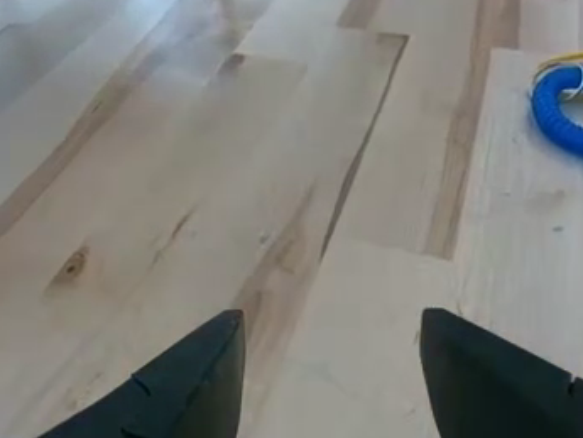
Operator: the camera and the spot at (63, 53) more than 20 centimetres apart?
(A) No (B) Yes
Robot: (B) Yes
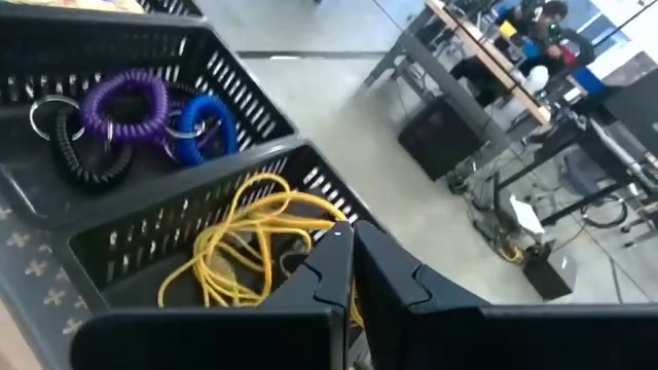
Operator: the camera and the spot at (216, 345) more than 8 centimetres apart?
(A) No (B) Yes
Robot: (A) No
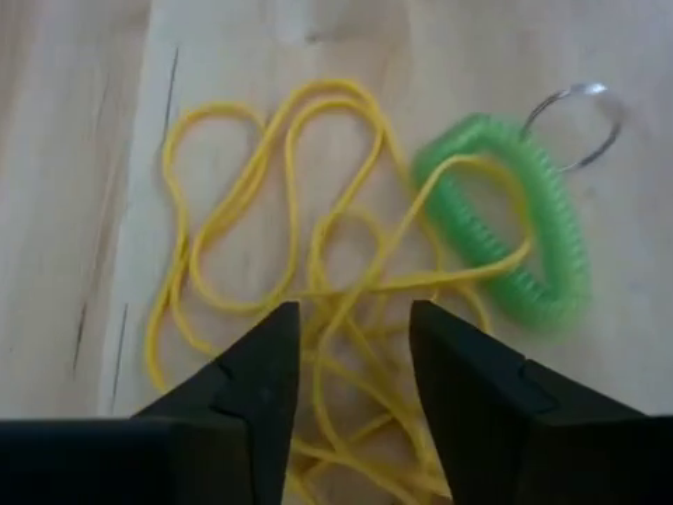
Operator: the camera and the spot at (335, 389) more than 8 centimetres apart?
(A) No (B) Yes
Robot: (B) Yes
